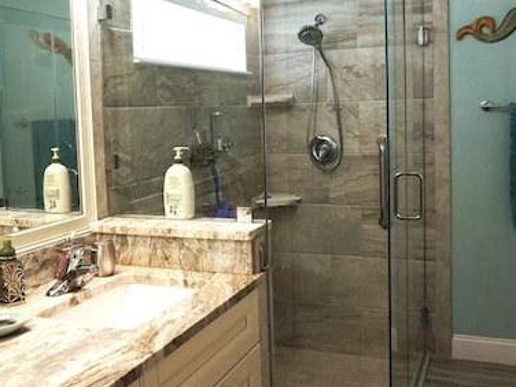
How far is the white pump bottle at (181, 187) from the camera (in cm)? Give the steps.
Opposite edges: (175, 146), (180, 219)
Actual size ~ 27.8 cm
Size in the image = sqrt((180 - 175)**2 + (219 - 146)**2) = 73 px
Focal length ~ 560 px
Distance = focal length * actual size / size in the image = 560 * 27.8 / 73 = 213.3 cm
